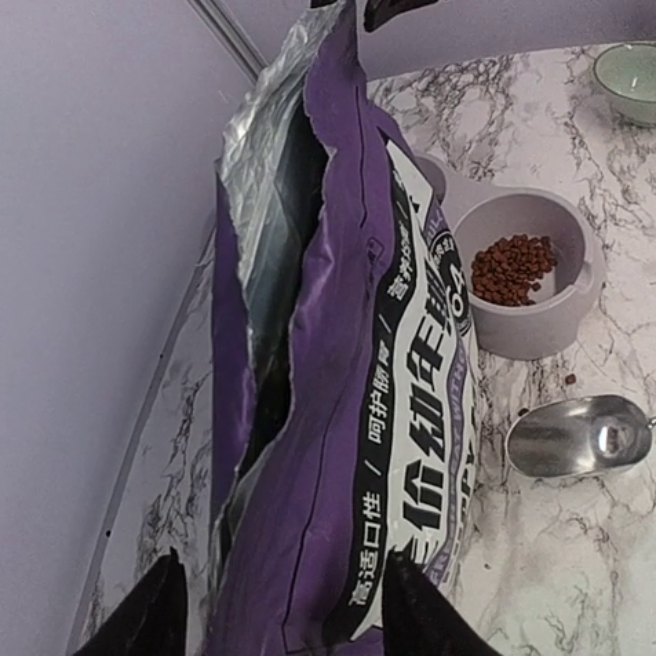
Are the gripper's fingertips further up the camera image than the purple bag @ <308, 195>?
No.
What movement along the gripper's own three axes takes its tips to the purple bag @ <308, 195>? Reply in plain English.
0 inches right, 3 inches up and 3 inches forward from the fingertips.
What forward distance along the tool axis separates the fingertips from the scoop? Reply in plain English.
About 6 inches.
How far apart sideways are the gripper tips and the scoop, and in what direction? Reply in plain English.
Maybe 9 inches right.
